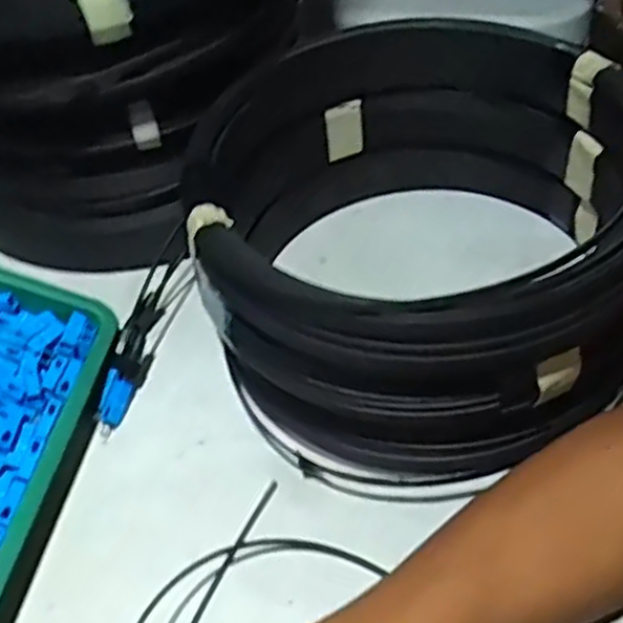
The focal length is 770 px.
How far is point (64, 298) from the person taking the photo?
479mm

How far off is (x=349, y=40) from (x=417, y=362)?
24.7 centimetres

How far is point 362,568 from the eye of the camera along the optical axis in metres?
0.382

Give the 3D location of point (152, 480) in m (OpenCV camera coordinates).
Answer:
(-0.089, 0.095, 0.433)

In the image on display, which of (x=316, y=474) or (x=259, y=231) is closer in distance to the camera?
(x=316, y=474)

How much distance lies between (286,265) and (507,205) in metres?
0.169

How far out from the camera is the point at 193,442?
17.74 inches

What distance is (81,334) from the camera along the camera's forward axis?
18.75 inches

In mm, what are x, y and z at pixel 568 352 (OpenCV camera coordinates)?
(122, 20, 360)

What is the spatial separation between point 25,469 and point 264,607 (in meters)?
0.155

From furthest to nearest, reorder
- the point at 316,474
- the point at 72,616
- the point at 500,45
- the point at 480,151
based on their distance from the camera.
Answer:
the point at 480,151, the point at 500,45, the point at 316,474, the point at 72,616

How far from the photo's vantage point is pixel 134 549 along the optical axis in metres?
0.402

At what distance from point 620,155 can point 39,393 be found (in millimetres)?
364

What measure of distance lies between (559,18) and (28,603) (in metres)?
0.706

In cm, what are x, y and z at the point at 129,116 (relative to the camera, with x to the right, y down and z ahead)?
(-11.1, -11.9, 48.0)

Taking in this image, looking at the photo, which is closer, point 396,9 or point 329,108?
point 329,108

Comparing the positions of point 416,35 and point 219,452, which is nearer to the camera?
point 219,452

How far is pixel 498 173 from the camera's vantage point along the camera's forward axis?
0.548 meters

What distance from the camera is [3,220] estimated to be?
0.550 m

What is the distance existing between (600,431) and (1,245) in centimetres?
43.5

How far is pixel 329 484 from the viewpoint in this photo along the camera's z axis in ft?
1.376

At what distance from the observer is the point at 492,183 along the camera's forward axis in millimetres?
558

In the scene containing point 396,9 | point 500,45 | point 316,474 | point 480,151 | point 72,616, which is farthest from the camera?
point 396,9
